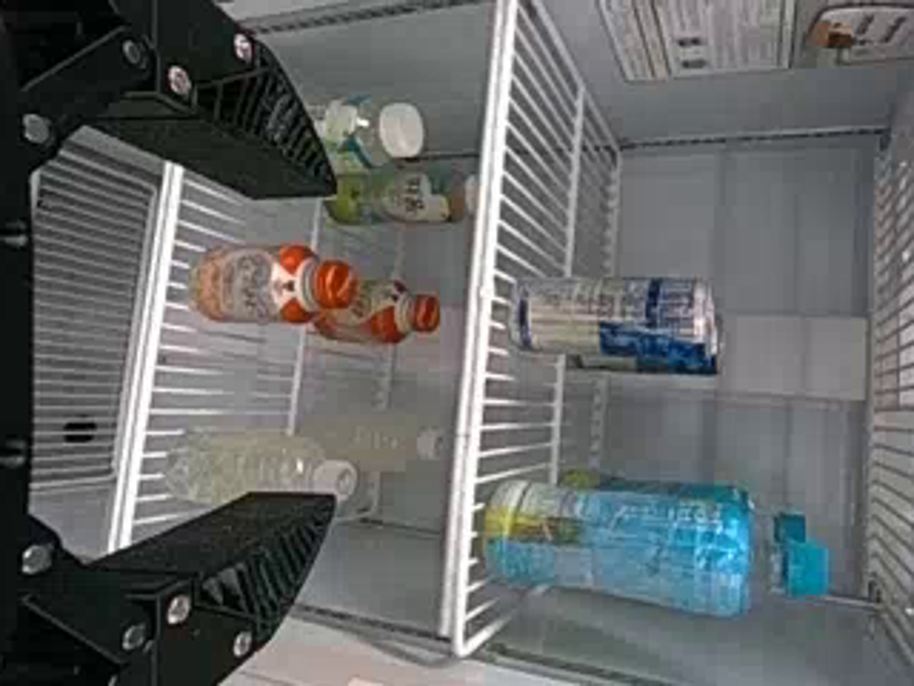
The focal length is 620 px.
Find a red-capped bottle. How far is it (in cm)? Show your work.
Position in the image: (255, 284)
Edge pixels: (189, 284), (355, 284)
Apparent size = 355 - 189 = 166 px
True size ≈ 13.2 cm
Depth = focal length * true size / apparent size = 620 * 13.2 / 166 = 49.3 cm
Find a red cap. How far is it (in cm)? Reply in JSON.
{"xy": [427, 307], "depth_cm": 62.0}
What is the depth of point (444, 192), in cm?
60.8
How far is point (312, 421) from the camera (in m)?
0.648
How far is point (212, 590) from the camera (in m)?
0.119
